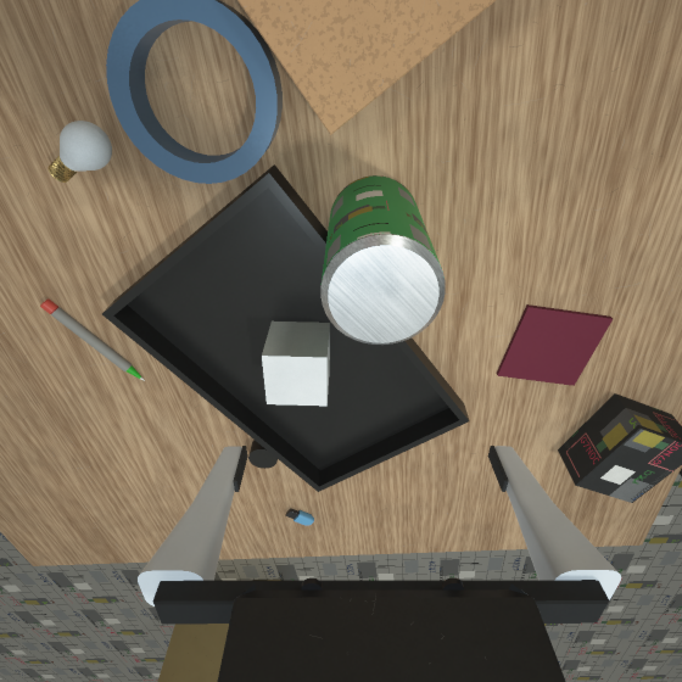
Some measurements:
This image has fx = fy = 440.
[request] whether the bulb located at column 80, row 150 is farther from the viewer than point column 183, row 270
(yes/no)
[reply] No
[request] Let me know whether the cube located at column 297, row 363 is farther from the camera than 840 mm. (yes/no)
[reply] No
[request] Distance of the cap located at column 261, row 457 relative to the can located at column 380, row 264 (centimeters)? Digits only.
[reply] 30.4
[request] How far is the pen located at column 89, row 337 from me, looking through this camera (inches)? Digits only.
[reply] 15.2
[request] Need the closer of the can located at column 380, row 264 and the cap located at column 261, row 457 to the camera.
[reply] can
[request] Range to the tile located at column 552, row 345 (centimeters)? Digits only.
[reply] 38.5
